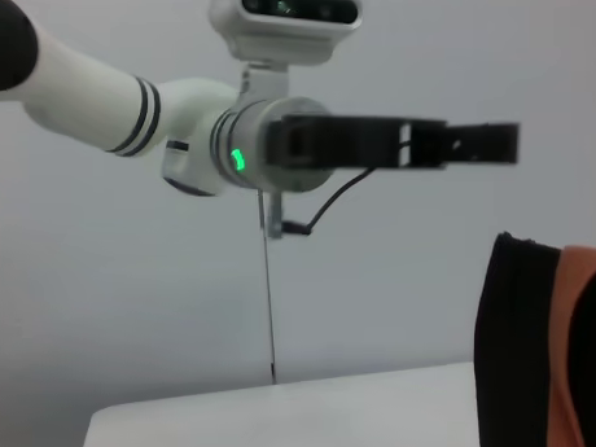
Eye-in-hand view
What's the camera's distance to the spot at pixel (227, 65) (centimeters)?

approximately 80.7 centimeters

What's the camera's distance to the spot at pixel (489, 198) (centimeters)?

approximately 86.8 centimeters

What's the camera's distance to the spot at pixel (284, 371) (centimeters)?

approximately 85.2 centimeters

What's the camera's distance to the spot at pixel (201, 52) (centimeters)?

approximately 80.1 centimeters

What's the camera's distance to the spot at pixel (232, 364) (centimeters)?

approximately 84.0 centimeters

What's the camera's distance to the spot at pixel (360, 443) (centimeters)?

approximately 65.5 centimeters

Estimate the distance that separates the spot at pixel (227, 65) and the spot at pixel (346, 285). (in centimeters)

approximately 26.8 centimeters

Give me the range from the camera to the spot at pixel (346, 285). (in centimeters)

approximately 85.4 centimeters

